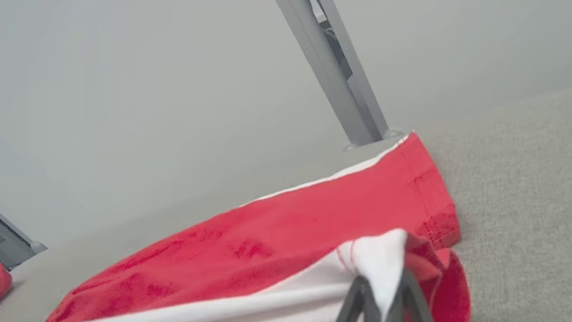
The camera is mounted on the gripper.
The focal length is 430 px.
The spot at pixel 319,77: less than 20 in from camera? No
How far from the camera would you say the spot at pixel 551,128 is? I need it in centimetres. 27.4 cm.
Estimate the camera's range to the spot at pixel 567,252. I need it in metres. Looks like 0.178 m.
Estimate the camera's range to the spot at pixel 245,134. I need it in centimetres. Looks like 81.0 cm.
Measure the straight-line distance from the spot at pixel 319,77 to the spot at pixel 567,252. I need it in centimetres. Estimated: 55.6 cm.
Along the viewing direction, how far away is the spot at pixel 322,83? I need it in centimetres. Close to 70.7 cm.
